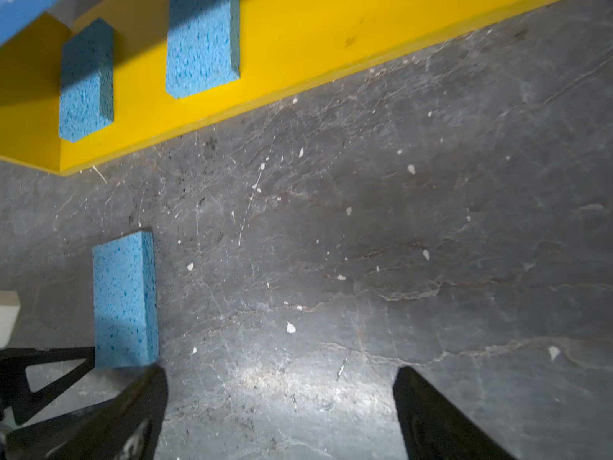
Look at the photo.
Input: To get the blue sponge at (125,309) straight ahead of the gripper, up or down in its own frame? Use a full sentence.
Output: To aim directly at the blue sponge at (125,309), the end effector must shift, in its own frame, down.
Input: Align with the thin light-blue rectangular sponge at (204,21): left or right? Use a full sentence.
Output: To center on the thin light-blue rectangular sponge at (204,21), the arm must translate left.
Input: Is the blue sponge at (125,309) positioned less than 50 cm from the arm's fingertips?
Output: yes
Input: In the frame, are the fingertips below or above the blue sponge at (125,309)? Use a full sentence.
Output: In the frame, the fingertips are below the blue sponge at (125,309).
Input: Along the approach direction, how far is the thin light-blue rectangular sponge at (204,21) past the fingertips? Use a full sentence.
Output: The approach-axis offset between the TCP and the thin light-blue rectangular sponge at (204,21) is 22.8 cm.
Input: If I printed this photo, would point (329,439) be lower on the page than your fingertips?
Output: Yes.
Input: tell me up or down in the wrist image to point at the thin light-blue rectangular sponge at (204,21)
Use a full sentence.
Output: To point straight at the thin light-blue rectangular sponge at (204,21), the robot's hand shifts in its camera picture up.
